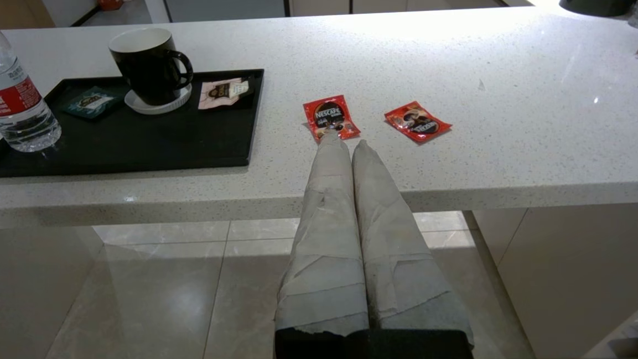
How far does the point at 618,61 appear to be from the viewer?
642 millimetres

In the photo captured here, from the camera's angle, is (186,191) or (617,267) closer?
(186,191)

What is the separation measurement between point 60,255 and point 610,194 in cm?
148.0

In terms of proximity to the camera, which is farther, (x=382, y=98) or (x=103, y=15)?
(x=103, y=15)

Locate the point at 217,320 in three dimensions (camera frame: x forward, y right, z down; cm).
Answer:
(121.0, -34.3, 47.5)

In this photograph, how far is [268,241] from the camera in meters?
1.424

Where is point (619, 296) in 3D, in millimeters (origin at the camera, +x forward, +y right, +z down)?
(766, 654, 254)

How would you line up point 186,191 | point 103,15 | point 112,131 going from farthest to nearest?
point 103,15, point 112,131, point 186,191

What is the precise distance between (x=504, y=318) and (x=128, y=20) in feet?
13.193

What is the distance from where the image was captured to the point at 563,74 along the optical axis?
61.0cm

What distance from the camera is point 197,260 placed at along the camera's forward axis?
1.373 metres

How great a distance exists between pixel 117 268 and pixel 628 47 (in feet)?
5.389

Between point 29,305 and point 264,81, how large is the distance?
1.059 metres

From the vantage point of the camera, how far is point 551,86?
58.4cm

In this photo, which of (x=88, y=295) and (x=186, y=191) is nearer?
(x=186, y=191)

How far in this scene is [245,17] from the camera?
6.452 ft

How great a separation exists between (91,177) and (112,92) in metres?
0.216

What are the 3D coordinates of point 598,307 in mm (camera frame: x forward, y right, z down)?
(822, 653, 300)

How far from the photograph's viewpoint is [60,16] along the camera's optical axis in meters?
3.117

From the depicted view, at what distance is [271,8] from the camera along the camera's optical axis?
1949 mm

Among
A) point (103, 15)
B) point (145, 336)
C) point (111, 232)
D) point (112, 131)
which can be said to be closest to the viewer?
point (112, 131)

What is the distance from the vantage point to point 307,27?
804 millimetres

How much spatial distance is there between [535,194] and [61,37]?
100.3 centimetres
